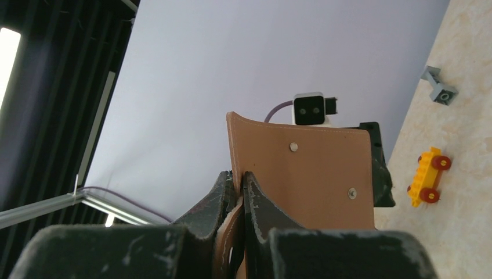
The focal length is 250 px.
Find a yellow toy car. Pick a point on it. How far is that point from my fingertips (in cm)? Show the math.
Where the fingertips would meet: pixel (239, 176), depth: about 14.9 cm
Yellow toy car: pixel (434, 163), depth: about 45.8 cm
Forward = object depth - fingertip depth = 45.8 - 14.9 = 30.9 cm
Right of the fingertips: about 35.3 cm
Down from the fingertips: about 2.0 cm
Total distance = sqrt(forward^2 + right^2 + down^2) = sqrt(30.9^2 + 35.3^2 + 2.0^2) = 47.0 cm
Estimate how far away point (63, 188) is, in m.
2.142
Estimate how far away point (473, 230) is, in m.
0.360
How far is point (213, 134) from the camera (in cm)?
83.0
